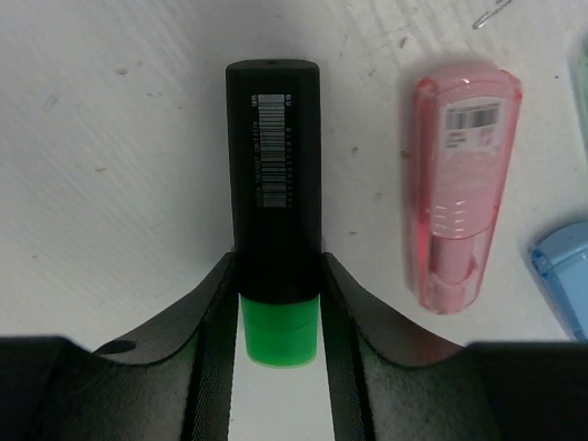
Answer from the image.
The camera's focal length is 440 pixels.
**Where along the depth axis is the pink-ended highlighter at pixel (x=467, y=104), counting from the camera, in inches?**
roughly 4.5 inches

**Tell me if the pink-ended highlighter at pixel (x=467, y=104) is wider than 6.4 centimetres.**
no

